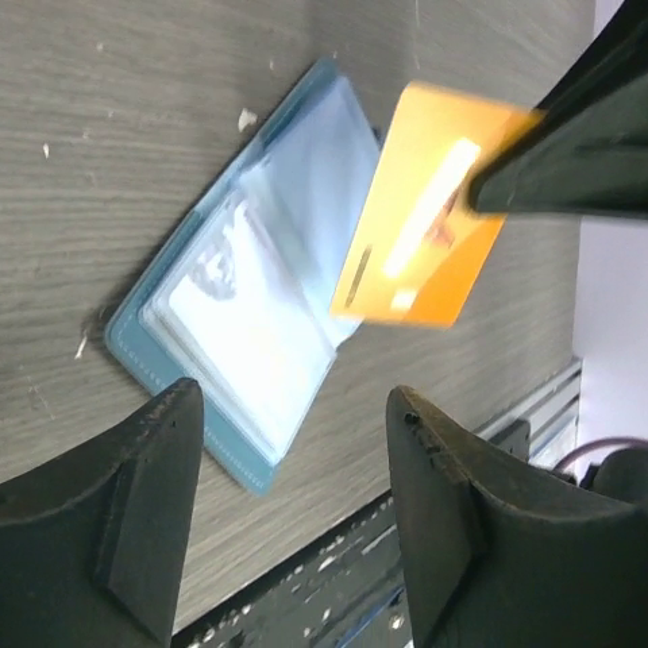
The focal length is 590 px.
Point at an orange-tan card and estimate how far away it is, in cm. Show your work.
Pixel: (423, 239)
Endpoints: (398, 323), (472, 96)
Span in the image = √((472 - 398)² + (323 - 96)²) = 239 px
True span ≈ 8.5 cm
Distance from the camera = focal length · true span / span in the image = 590 · 8.5 / 239 = 21.0 cm
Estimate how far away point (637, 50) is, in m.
0.17
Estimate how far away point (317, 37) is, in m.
0.25
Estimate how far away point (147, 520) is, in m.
0.10
